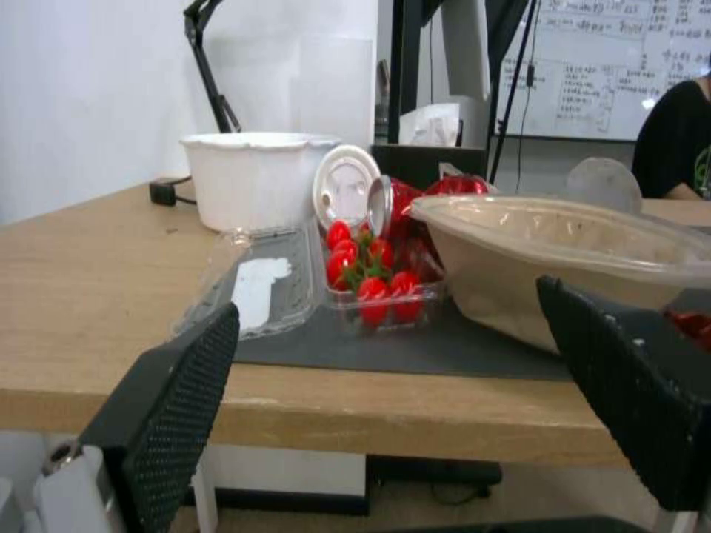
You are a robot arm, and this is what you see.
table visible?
yes
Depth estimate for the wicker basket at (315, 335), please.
I can't spot any wicker basket.
